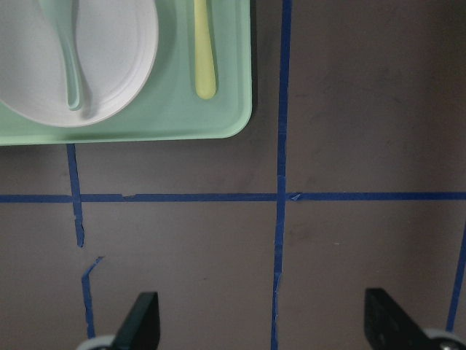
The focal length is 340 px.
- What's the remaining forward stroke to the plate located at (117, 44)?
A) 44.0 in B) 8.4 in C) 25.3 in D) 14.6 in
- B
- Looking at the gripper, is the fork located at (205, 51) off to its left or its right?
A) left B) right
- A
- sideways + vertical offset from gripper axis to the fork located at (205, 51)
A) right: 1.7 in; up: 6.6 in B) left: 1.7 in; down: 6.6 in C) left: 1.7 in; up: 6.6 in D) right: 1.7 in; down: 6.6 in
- C
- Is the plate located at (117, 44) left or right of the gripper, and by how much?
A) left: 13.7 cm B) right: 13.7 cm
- A
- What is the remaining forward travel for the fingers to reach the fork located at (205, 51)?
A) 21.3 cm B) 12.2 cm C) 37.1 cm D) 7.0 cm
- A
